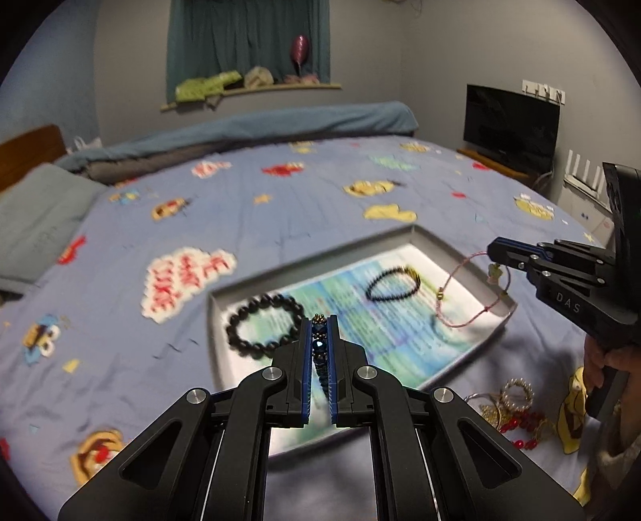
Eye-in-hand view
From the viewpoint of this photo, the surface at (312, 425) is 17.0 centimetres away.
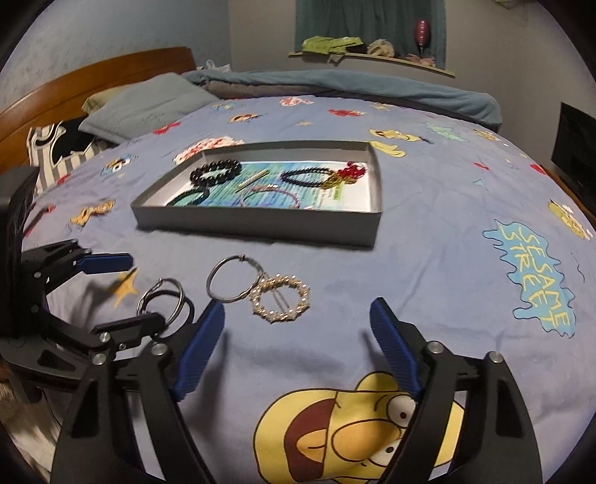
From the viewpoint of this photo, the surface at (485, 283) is 14.6 centimetres away.
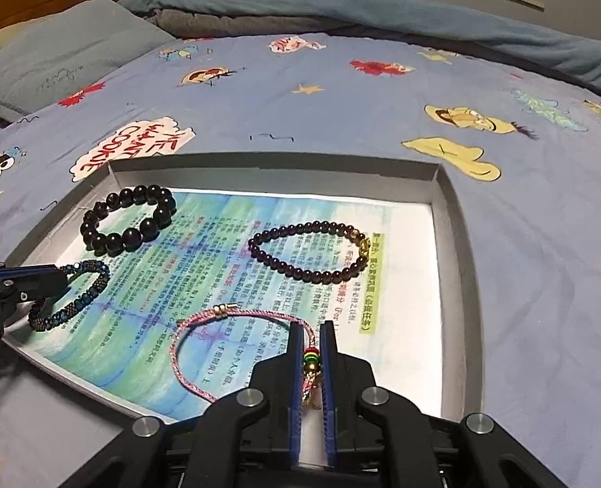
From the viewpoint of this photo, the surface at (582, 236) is 19.8 centimetres away.
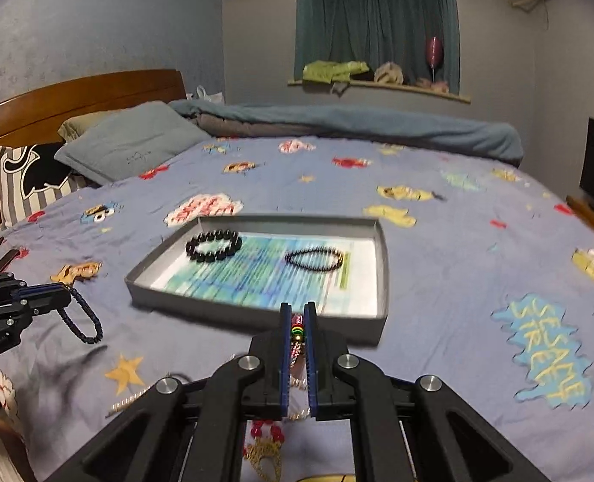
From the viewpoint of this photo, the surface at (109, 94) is 101.7 centimetres away.
